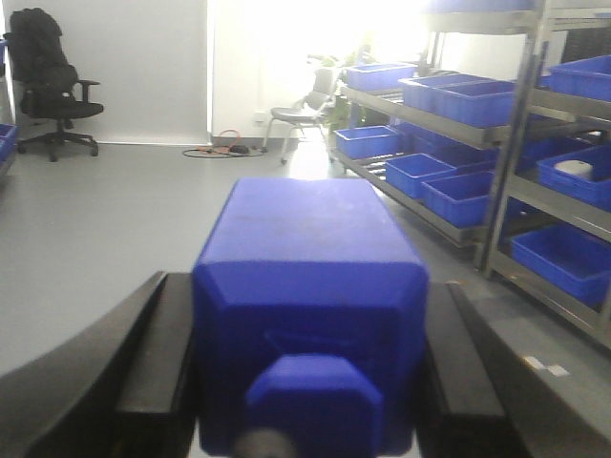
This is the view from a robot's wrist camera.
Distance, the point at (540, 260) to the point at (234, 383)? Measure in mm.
2233 mm
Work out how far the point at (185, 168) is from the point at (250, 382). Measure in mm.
3764 mm
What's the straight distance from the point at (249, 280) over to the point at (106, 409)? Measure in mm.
28 mm
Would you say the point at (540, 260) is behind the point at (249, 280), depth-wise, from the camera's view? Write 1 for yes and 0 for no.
1
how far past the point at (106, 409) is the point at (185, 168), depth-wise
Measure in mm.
3665 mm
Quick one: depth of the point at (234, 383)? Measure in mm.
79 mm
